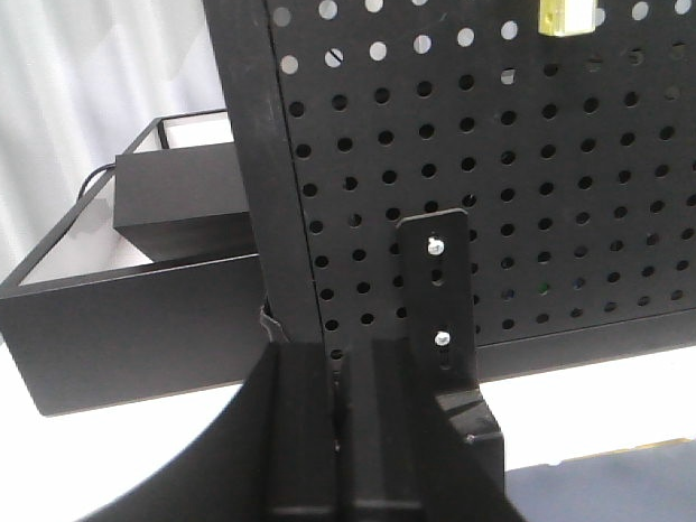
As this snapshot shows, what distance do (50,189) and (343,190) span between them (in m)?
0.892

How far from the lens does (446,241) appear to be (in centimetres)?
23.0

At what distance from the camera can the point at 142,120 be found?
92.9cm

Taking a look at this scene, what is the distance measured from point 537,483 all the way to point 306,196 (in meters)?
0.155

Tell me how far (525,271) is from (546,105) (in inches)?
2.83

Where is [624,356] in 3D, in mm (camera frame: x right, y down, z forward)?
(133, 46, 274)

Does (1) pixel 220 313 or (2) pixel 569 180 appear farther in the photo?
(1) pixel 220 313

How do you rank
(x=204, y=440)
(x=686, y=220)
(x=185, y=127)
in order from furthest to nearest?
1. (x=185, y=127)
2. (x=686, y=220)
3. (x=204, y=440)

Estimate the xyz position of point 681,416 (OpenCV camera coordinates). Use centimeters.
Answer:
(15.2, 7.1, 26.0)

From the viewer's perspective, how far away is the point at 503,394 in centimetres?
26.6

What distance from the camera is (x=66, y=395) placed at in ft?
0.930

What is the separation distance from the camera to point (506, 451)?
25.3 cm

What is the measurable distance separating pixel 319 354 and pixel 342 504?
0.035 meters

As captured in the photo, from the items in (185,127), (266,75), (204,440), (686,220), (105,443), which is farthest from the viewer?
(185,127)

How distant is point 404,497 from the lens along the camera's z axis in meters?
0.071

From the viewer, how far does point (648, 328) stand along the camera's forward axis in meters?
0.267

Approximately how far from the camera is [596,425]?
0.846 feet

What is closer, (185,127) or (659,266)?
(659,266)

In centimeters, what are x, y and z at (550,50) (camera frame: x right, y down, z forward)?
(7.4, -7.7, 20.3)

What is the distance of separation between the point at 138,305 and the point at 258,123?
0.387ft

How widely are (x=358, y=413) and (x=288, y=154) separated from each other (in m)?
0.138

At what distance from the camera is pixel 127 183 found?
0.268 metres
